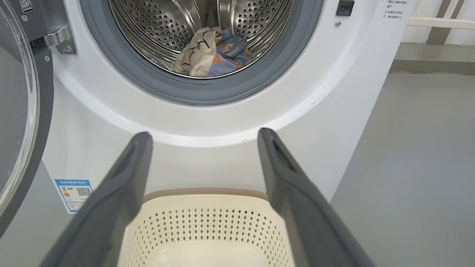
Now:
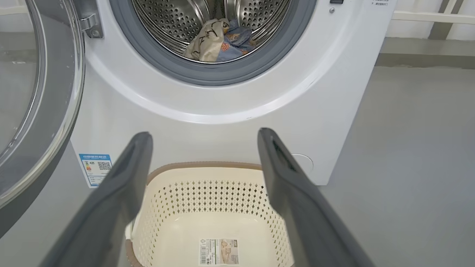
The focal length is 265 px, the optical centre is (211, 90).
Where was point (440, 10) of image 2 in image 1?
[439, 15]
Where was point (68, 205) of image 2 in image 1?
[45, 234]
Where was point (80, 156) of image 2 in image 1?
[57, 181]
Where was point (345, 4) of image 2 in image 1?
[353, 16]
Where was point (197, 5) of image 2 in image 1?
[187, 11]
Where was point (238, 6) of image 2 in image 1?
[232, 12]
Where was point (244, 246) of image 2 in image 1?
out of view
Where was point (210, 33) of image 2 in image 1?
[201, 44]
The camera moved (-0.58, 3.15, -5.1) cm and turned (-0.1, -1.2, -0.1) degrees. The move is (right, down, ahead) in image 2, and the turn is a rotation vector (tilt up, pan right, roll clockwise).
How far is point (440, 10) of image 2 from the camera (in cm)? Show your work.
Match in image 1: (439, 15)
Lens distortion: too large to triangulate
Depth ≈ 122.3 cm
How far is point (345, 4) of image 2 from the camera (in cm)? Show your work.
Match in image 1: (353, 16)
Lens distortion: small
Without the rotation = (353, 16) rotated by (0.1, 1.2, 0.1) degrees = (360, 15)
Disparity in x = 360 − 345 = 15 px
Pixels from centre = 360 − 211 = 149 px
Depth = (focal length × move right − pixels from centre × move ahead) ÷ disparity = (265 × (-0.58) − 149 × (-5.1)) ÷ 15 = (-153.7 − (-759.9)) ÷ 15 = 606.2 ÷ 15 = 40.4 cm
